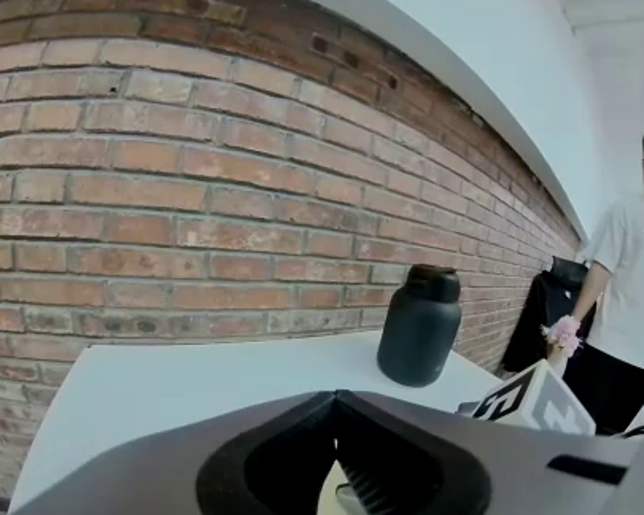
Q1. Can you tell how far the surface at column 352, row 169 is from the camera, in millimetres?
A1. 493

Q2. Estimate the camera's range to the surface at column 344, row 189. In millimetres, please.
A2. 495

Q3. Determine whether the surface at column 326, row 345 or the surface at column 118, row 290 is closer to the camera.
A3. surface at column 118, row 290

Q4. Find the depth of the surface at column 442, row 94. In millimetres, please.
A4. 557

Q5. Estimate the true distance between the surface at column 344, row 189 and the surface at column 322, row 283. In millimetres, please.
A5. 205

